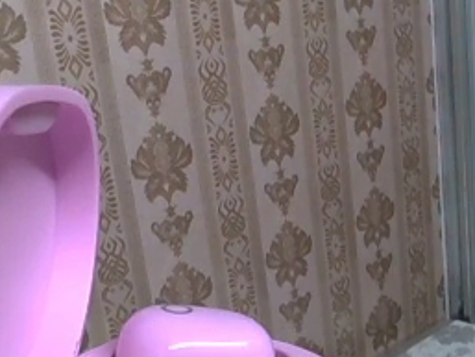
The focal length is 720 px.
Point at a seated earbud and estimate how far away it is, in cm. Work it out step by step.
Location: (193, 344)
Opposite edges: (115, 349), (272, 349)
Size in the image = 272 - 115 = 157 px
Physical size ≈ 2.0 cm
Distance = focal length * physical size / size in the image = 720 * 2.0 / 157 = 9.2 cm
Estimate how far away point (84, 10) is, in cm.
59.7
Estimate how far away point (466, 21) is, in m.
0.843
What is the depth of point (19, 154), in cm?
8.9
